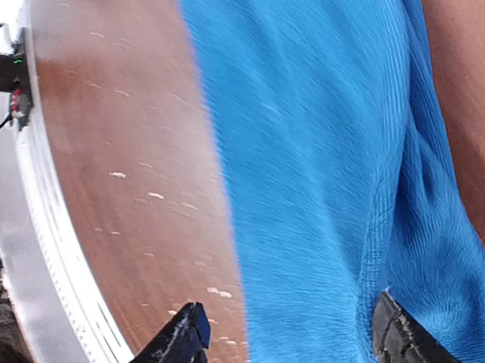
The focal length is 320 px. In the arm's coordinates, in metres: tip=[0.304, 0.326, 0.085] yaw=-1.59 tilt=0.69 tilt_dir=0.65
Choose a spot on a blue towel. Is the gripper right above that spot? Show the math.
Blue towel: pixel (303, 11)
Spot straight below the gripper: (344, 276)
Gap right in the picture ≈ -0.013 m
Gap up in the picture ≈ 0.130 m
Picture right, in the arm's axes = (cos(yaw), sin(yaw)) = (cos(-1.59), sin(-1.59)) = (-0.019, -1.000)
Picture up, in the arm's axes = (-sin(yaw), cos(yaw)) = (1.000, -0.019)
Move = gap right × picture right + gap up × picture up = -0.013 × (-0.019, -1.000) + 0.130 × (1.000, -0.019) = (0.130, 0.011) m
Goal = tip + move = (0.304, 0.326) + (0.130, 0.011) = (0.434, 0.337) m
Length of the move = √(0.130² + 0.011²) = 0.130 m
Lined up (within 0.02 m)? 0.130 ≥ 0.02, so no
